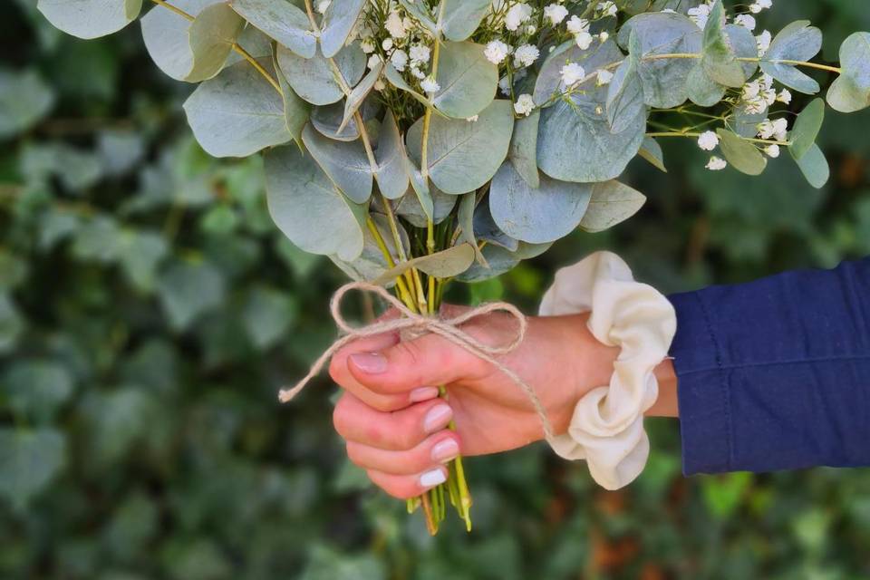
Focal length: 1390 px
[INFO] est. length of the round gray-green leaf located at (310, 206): 5.5 cm
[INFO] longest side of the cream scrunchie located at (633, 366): 10.5 cm
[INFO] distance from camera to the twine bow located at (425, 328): 59.4 cm
